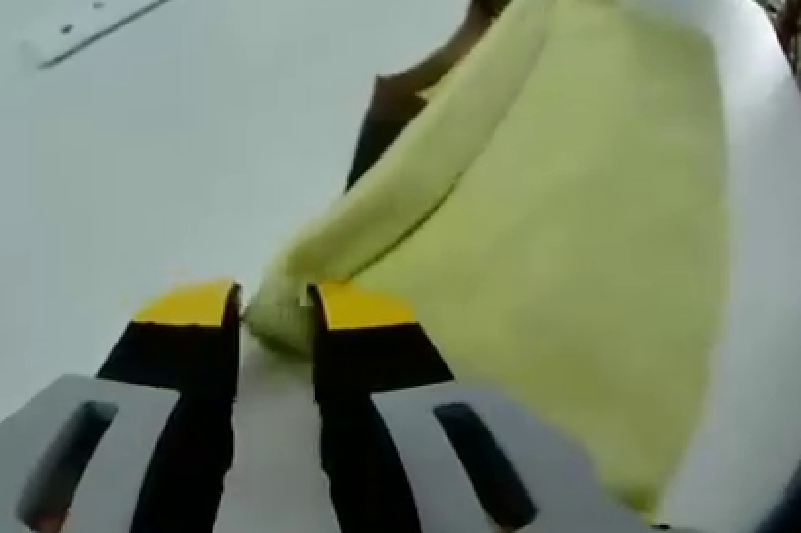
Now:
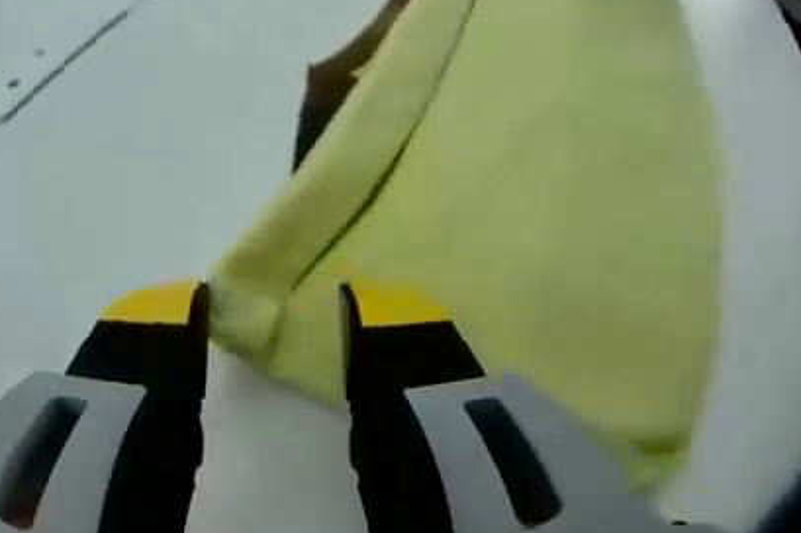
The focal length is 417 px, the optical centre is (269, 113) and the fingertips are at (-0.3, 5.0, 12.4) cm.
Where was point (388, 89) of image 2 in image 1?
[454, 118]
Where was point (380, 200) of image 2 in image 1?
[429, 224]
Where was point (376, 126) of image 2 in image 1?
[439, 152]
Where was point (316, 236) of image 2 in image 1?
[368, 246]
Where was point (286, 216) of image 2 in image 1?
[346, 223]
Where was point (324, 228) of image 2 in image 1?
[376, 240]
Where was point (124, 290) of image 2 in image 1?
[157, 289]
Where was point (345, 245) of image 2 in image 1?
[386, 259]
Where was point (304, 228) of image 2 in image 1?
[359, 237]
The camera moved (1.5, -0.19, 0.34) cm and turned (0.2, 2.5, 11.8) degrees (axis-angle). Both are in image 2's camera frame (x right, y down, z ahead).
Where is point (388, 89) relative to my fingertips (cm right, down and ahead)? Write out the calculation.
In image 1: (454, 118)
Lens distortion: too large to triangulate
Depth ≈ 17.3 cm
Right of the camera ≈ 5.1 cm
Down from the camera ≈ -1.0 cm
Offset = (right, down, depth) − fingertips = (5.1, -1.0, 17.3) − (-0.3, 5.0, 12.4) = (5.4, -6.0, 4.9) cm
Between the fingers? no
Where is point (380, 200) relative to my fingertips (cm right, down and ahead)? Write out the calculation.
In image 1: (429, 224)
Lens distortion: too large to triangulate
Depth ≈ 15.1 cm
Right of the camera ≈ 4.2 cm
Down from the camera ≈ 3.3 cm
Offset = (right, down, depth) − fingertips = (4.2, 3.3, 15.1) − (-0.3, 5.0, 12.4) = (4.5, -1.7, 2.7) cm
Between the fingers? no
